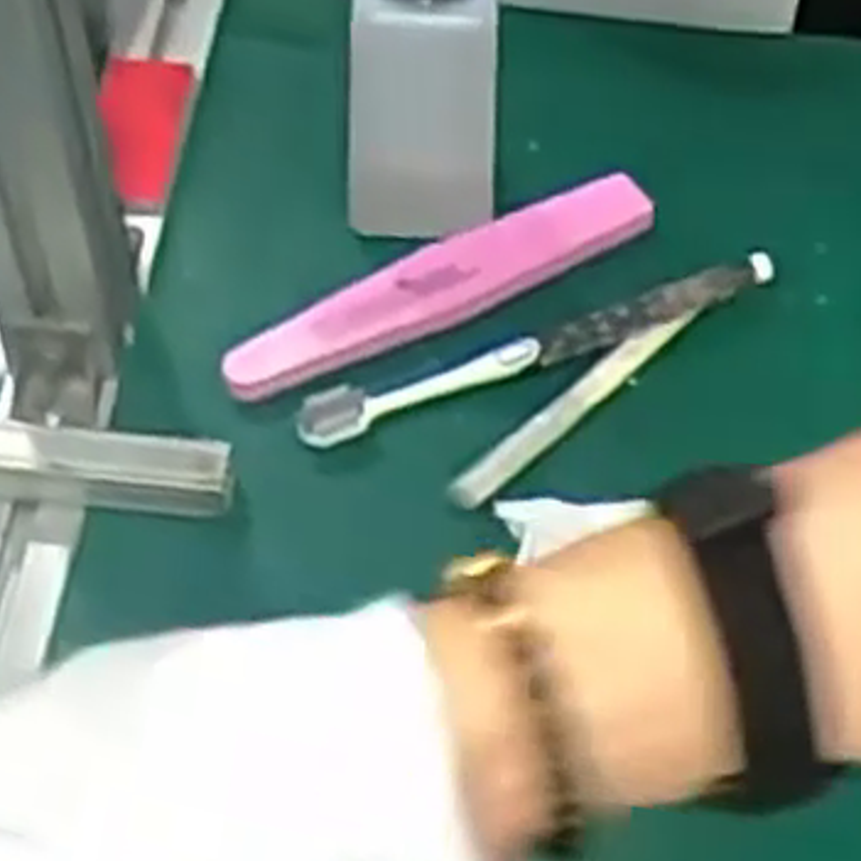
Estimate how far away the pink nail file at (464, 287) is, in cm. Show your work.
Edges: (228, 391), (639, 186)
True size across the view ≈ 16.9 cm
Size in the image = sqrt((639 - 228)^2 + (391 - 186)^2) = 459 px
Focal length ≈ 1690 px
Depth = focal length * true size / size in the image = 1690 * 16.9 / 459 = 62.2 cm
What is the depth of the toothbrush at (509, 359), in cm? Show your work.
Edges: (297, 431), (775, 270)
True size across the view ≈ 18.2 cm
Size in the image = sqrt((775 - 297)^2 + (431 - 270)^2) = 504 px
Depth = focal length * true size / size in the image = 1690 * 18.2 / 504 = 61.0 cm
